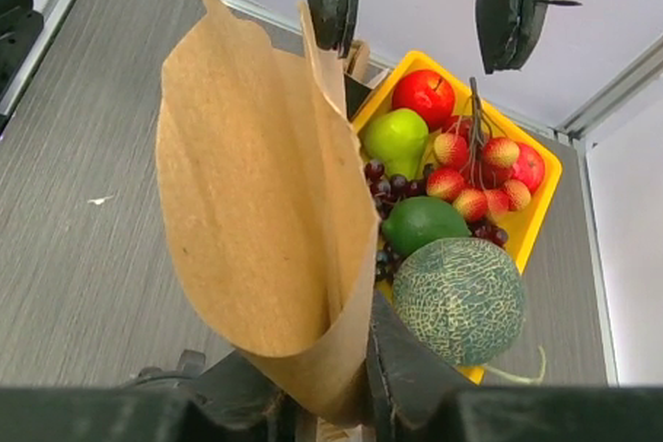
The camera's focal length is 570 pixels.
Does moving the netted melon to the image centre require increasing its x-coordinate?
No.
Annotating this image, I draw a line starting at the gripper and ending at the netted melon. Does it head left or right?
Right.
